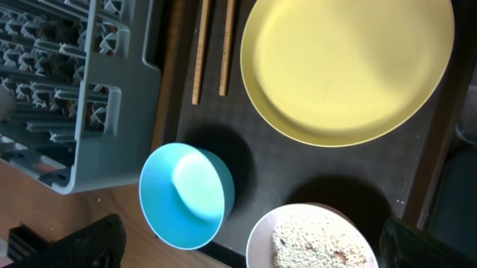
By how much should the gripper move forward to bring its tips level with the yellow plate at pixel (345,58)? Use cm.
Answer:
19.5 centimetres.
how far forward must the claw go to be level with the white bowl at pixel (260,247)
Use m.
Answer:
0.136 metres.
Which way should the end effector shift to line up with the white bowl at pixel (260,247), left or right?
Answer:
Right.
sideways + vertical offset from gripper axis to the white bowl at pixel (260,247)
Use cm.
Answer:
1.1 centimetres to the right, 14.7 centimetres down.
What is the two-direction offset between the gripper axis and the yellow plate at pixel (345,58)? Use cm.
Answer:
9.3 centimetres to the right, 4.1 centimetres up.
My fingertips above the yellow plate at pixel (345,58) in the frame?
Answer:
No.
